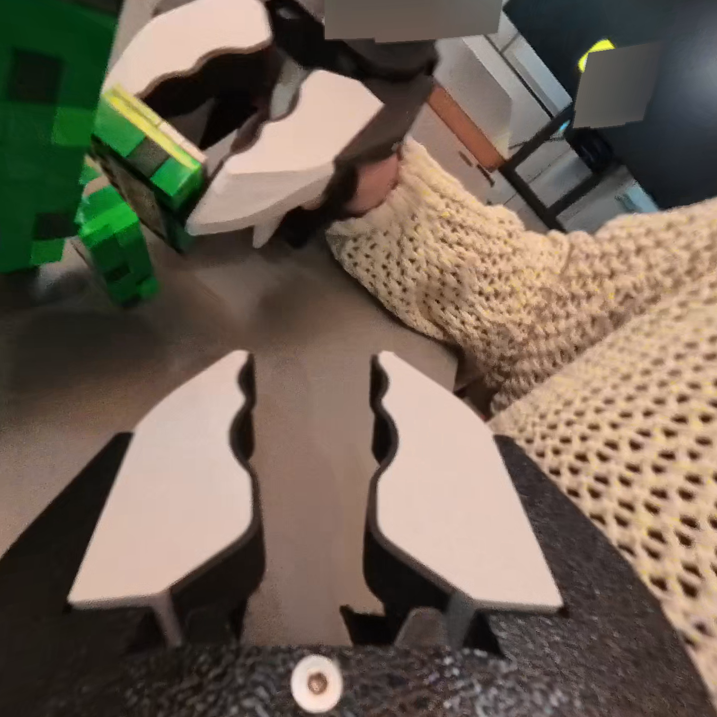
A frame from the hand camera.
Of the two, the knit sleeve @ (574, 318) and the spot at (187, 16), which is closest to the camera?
the spot at (187, 16)
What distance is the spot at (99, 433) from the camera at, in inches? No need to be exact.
5in
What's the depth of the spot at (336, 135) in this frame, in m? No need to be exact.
0.16m
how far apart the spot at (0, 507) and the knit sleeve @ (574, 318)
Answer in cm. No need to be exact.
32cm
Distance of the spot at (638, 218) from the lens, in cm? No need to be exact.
30cm
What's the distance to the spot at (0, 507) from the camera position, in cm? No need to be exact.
10cm
